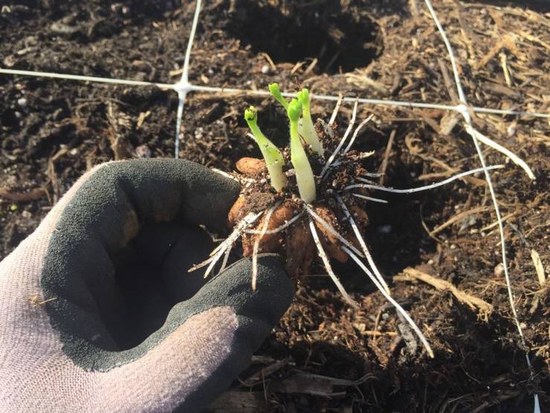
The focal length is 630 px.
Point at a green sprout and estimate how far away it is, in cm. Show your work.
Location: (300, 156)
Opposite edges: (292, 99), (308, 203)
Apparent size = √((308 - 292)² + (203 - 99)²) = 105 px
True size ≈ 3.9 cm
Distance = focal length · true size / apparent size = 630 · 3.9 / 105 = 23.4 cm
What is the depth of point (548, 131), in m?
0.328
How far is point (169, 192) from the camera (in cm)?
26.1
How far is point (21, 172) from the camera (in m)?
0.326
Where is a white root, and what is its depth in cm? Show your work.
Location: (422, 187)
Opposite edges: (345, 189), (502, 166)
Apparent size = √((502 - 345)² + (189 - 166)²) = 159 px
True size ≈ 6.3 cm
Distance = focal length · true size / apparent size = 630 · 6.3 / 159 = 25.0 cm
